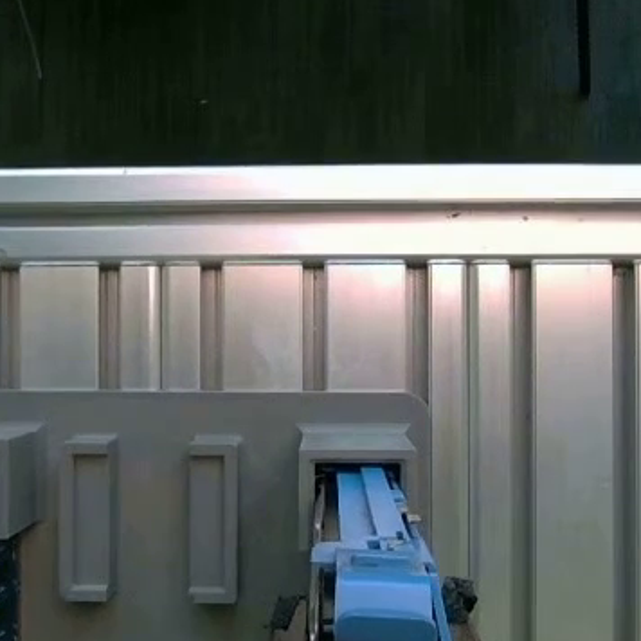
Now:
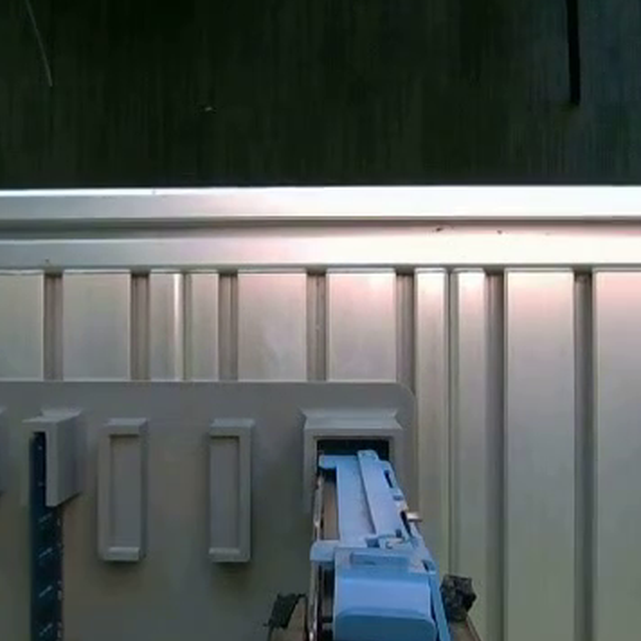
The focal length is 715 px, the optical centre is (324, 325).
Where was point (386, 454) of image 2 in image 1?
[396, 475]
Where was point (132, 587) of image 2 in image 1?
[99, 631]
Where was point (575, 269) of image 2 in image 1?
[613, 260]
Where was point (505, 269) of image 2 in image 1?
[532, 260]
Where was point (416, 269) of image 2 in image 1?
[430, 260]
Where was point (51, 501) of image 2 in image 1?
[2, 533]
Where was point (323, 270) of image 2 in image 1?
[321, 262]
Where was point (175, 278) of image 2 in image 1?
[150, 271]
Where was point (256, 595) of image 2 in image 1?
[245, 637]
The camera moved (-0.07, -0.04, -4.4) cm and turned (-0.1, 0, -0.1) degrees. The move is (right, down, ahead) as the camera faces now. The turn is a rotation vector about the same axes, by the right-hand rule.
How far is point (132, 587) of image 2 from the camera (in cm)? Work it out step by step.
Match in image 1: (99, 631)
Lens distortion: small
Corrected for the turn = (99, 631) rotated by (0.1, 0, 0.1) degrees = (99, 629)
Disparity in y = 629 − 587 = 42 px
Pixels from centre = 629 − 325 = 304 px
Depth = (focal length × move down − pixels from centre × move ahead) / disparity = (715 × (-0.04) − 304 × (-4.4)) / 42 = (-28.6 − (-1337.6)) / 42 = 1309 / 42 = 31.2 cm
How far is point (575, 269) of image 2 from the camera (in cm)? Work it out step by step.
Match in image 1: (613, 260)
Lens distortion: small
Corrected for the turn = (613, 260) rotated by (0.1, 0, 0.1) degrees = (613, 259)
Disparity in x = 613 − 575 = 38 px
Pixels from centre = 613 − 324 = 289 px
Depth = (focal length × move right − pixels from centre × move ahead) / disparity = (715 × (-0.07) − 289 × (-4.4)) / 38 = (-50.05 − (-1271.6)) / 38 = 1221.55 / 38 = 32.1 cm
